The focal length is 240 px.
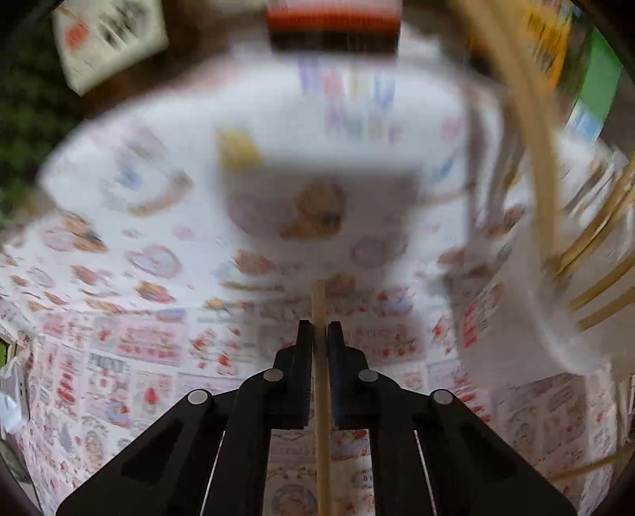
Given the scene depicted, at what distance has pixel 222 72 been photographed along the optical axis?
0.199 ft

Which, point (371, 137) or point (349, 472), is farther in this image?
point (349, 472)

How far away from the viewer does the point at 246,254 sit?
0.418ft

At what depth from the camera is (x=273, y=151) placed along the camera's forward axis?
7.8 centimetres

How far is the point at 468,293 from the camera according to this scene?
0.177m

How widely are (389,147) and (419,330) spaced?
132 millimetres

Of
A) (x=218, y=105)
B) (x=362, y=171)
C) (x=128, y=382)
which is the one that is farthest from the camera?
(x=128, y=382)

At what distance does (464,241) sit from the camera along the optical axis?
14.3cm

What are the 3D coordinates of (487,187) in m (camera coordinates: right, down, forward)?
(0.091, -0.041, 0.101)

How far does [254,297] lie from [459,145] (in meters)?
0.154

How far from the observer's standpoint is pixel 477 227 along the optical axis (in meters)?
0.131

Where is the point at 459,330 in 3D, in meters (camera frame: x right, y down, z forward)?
(0.105, 0.047, 0.152)

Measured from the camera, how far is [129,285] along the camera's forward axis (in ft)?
0.449

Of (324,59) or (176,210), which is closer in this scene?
(324,59)

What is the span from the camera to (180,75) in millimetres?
62

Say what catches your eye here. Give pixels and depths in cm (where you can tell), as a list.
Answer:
- patterned cloth (118,357): 14.5 cm
- white holder (528,318)
- pale wooden chopstick (321,397): 10.4 cm

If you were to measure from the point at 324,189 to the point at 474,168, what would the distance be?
73mm

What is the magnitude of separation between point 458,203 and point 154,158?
0.469ft
